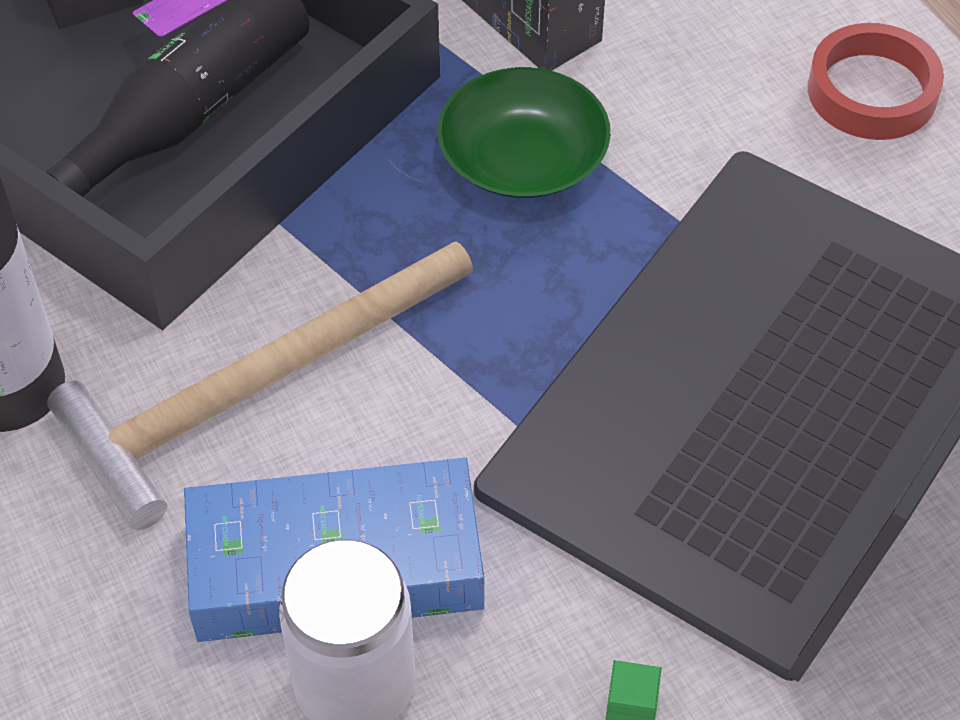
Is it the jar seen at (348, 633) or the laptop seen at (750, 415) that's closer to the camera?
the jar

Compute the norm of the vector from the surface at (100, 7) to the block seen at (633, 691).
69.0 cm

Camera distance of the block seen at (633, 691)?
104.8 cm

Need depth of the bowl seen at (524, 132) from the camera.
133.0 cm

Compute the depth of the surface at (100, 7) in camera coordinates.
139.3 cm

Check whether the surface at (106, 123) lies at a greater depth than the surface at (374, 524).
yes

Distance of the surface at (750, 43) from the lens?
138.8 cm

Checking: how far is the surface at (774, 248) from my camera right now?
125.8 cm

